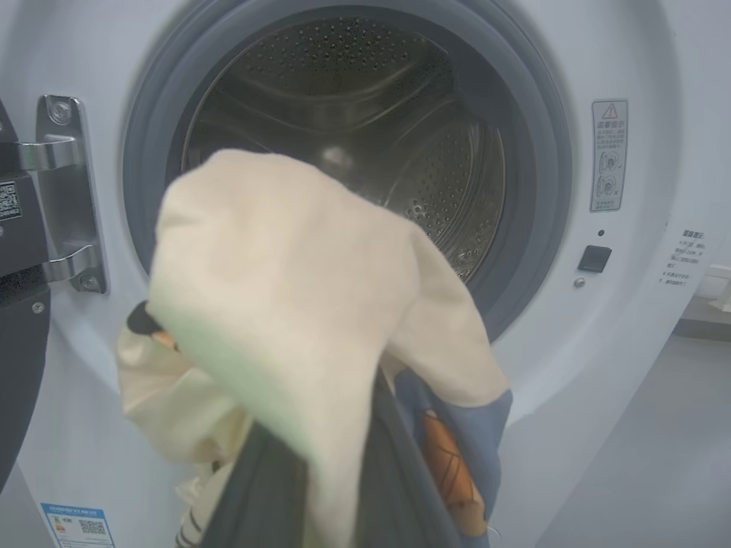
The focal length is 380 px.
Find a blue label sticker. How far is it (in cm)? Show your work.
Position in the image: (77, 524)
Edges: (49, 525), (107, 525)
Apparent span = 107 - 49 = 58 px
Actual span: about 6.4 cm
Depth = focal length * actual span / apparent span = 380 * 6.4 / 58 = 41.9 cm
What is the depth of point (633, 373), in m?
0.335
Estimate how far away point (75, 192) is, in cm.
25.4
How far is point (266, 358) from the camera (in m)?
0.069
